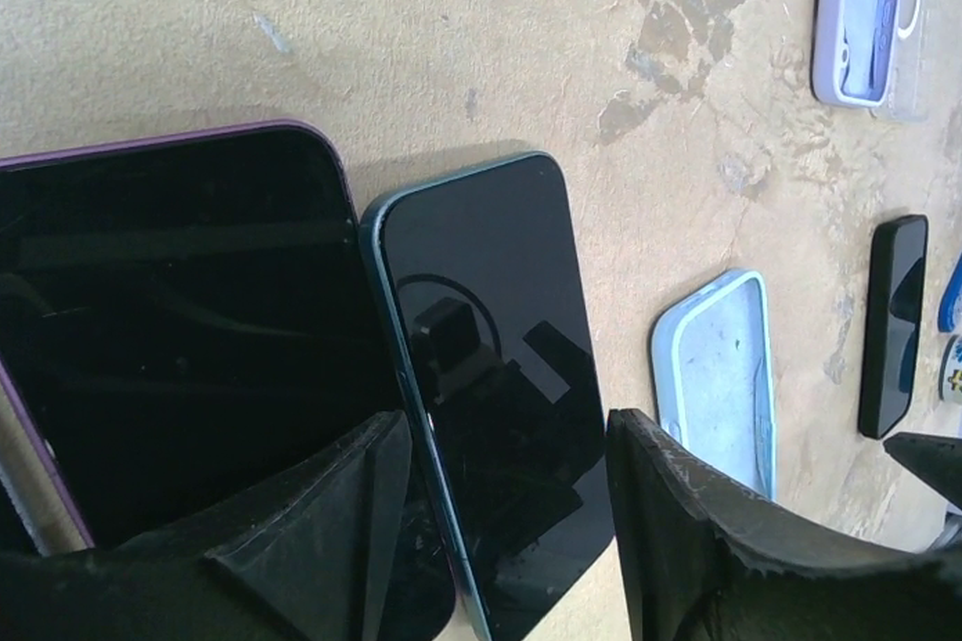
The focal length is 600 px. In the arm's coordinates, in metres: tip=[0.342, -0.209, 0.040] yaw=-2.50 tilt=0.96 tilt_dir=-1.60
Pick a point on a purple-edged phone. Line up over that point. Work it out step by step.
Purple-edged phone: at (154, 330)
Spot straight below the gripper: (457, 402)
Offset right in the picture ≈ -0.071 m
Offset up in the picture ≈ 0.027 m
Picture right, in the arm's axes = (cos(yaw), sin(yaw)) = (cos(-2.50), sin(-2.50)) = (-0.801, -0.598)
Picture up, in the arm's axes = (-sin(yaw), cos(yaw)) = (0.598, -0.801)
Move = offset right × picture right + offset up × picture up = -0.071 × (-0.801, -0.598) + 0.027 × (0.598, -0.801) = (0.073, 0.021) m
Goal = tip + move = (0.342, -0.209) + (0.073, 0.021) = (0.415, -0.188) m
Distance to move = √(0.073² + 0.021²) = 0.076 m
Lined up to begin with (within 0.02 m)? 0.076 ≥ 0.02, so no
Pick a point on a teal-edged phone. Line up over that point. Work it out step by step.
Teal-edged phone: at (500, 385)
Spot straight below the gripper: (457, 402)
Offset right in the picture ≈ 0.015 m
Offset up in the picture ≈ 0.002 m
Picture right, in the arm's axes = (cos(yaw), sin(yaw)) = (cos(-2.50), sin(-2.50)) = (-0.801, -0.598)
Picture up, in the arm's axes = (-sin(yaw), cos(yaw)) = (0.598, -0.801)
Move = offset right × picture right + offset up × picture up = 0.015 × (-0.801, -0.598) + 0.002 × (0.598, -0.801) = (-0.011, -0.011) m
Goal = tip + move = (0.342, -0.209) + (-0.011, -0.011) = (0.331, -0.220) m
Distance to move = √((-0.011)² + (-0.011)²) = 0.016 m
Lined up to begin with (within 0.02 m)? 0.016 < 0.02, so yes
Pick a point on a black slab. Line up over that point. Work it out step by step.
Black slab: at (894, 323)
Spot straight below the gripper: (457, 402)
Offset right in the picture ≈ 0.342 m
Offset up in the picture ≈ -0.008 m, ignoring height (the point only appears above the landing spot because of the viewpoint)
Picture right, in the arm's axes = (cos(yaw), sin(yaw)) = (cos(-2.50), sin(-2.50)) = (-0.801, -0.598)
Picture up, in the arm's axes = (-sin(yaw), cos(yaw)) = (0.598, -0.801)
Move = offset right × picture right + offset up × picture up = 0.342 × (-0.801, -0.598) + (-0.008) × (0.598, -0.801) = (-0.279, -0.198) m
Goal = tip + move = (0.342, -0.209) + (-0.279, -0.198) = (0.063, -0.407) m
Distance to move = √((-0.279)² + (-0.198)²) = 0.342 m
Lined up to begin with (within 0.02 m)? 0.342 ≥ 0.02, so no
